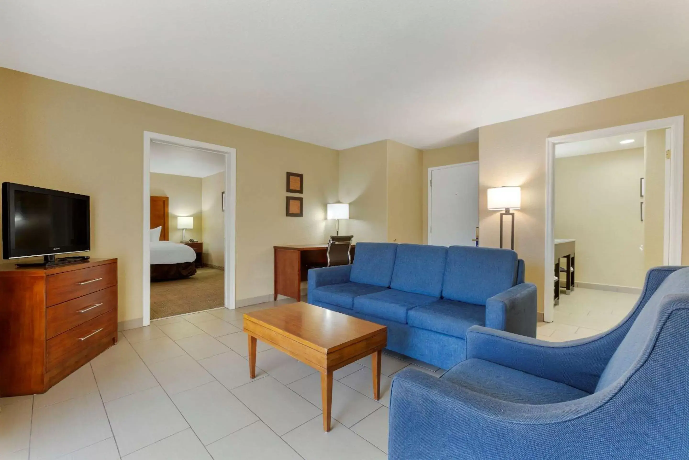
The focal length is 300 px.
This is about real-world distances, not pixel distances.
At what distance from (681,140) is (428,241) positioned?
3205 mm

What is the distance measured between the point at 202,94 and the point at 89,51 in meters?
0.91

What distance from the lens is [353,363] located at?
2465 mm

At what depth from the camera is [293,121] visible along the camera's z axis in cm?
390

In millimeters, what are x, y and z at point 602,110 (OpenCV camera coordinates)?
(2720, -1257, 3166)

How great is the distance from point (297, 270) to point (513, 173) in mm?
3039

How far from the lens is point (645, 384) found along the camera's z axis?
605 mm

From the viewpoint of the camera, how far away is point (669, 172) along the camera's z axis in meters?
2.87

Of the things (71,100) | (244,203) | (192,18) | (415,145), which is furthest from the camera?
(415,145)

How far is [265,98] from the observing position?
316cm

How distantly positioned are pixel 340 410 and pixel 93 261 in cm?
240

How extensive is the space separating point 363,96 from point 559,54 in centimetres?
166

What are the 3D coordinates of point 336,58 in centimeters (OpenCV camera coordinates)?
(-6, -136, 239)

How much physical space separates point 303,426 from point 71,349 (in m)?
1.90

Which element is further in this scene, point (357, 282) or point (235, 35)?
point (357, 282)

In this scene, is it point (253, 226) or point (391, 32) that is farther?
point (253, 226)

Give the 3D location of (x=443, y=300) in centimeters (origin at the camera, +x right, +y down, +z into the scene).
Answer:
(86, 61, 260)

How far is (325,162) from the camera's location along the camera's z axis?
5.20 m

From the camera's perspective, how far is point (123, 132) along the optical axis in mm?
3168

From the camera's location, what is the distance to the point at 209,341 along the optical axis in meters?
2.89

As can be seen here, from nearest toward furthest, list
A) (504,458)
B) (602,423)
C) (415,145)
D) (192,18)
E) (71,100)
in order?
(602,423) → (504,458) → (192,18) → (71,100) → (415,145)

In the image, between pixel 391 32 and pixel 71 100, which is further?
pixel 71 100

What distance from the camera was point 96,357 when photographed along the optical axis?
8.32 feet
